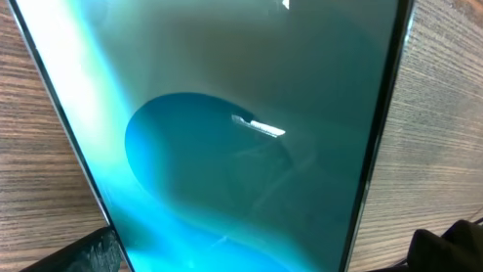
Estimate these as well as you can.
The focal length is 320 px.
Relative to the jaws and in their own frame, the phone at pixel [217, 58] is 9 millimeters to the left, 59 millimeters up and 12 millimeters back.
